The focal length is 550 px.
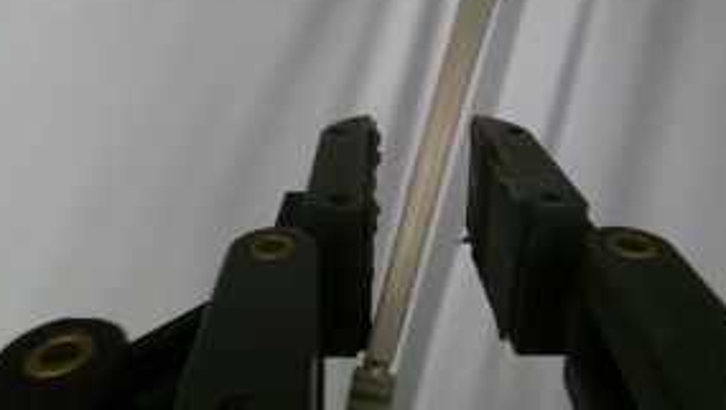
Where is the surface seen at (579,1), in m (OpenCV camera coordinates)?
(0.080, -0.076, 0.196)

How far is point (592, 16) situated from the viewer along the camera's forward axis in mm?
195

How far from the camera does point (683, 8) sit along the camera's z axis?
7.70 inches

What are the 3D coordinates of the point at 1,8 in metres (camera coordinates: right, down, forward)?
(-0.129, -0.070, 0.197)

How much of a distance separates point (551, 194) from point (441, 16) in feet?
0.431

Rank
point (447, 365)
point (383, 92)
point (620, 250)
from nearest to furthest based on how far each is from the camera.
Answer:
point (620, 250) → point (447, 365) → point (383, 92)

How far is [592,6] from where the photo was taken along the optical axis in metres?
0.196

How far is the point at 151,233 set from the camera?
178 millimetres

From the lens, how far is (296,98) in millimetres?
188

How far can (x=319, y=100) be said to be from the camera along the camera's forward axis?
187mm

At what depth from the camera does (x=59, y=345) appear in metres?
0.064

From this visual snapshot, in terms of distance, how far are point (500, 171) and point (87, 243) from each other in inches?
5.54

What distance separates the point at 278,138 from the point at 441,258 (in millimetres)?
66

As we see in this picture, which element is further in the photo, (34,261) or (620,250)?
(34,261)

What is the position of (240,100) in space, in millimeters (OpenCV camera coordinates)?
(-41, -36, 188)

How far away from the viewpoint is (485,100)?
187 millimetres

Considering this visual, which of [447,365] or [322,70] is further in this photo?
[322,70]

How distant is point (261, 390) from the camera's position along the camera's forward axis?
0.180 feet

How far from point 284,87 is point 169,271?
0.230 ft

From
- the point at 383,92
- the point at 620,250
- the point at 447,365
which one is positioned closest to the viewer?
the point at 620,250

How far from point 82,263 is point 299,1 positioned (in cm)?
11.3

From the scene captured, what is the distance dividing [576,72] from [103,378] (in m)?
0.178
